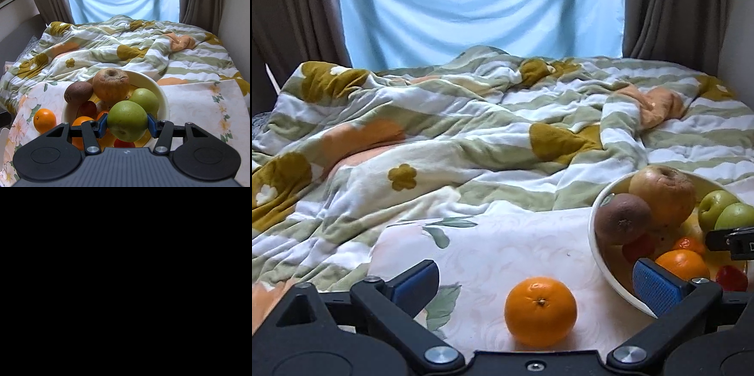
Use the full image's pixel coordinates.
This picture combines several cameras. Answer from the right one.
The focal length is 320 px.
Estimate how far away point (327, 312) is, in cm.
7.1
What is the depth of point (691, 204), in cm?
29.2
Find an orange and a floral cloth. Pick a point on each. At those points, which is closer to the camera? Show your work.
Orange: at (540, 312), depth ≈ 22.6 cm
Floral cloth: at (492, 247), depth ≈ 32.7 cm
Depths: 22.6 < 32.7
Closer to the camera: orange
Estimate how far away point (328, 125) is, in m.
0.769
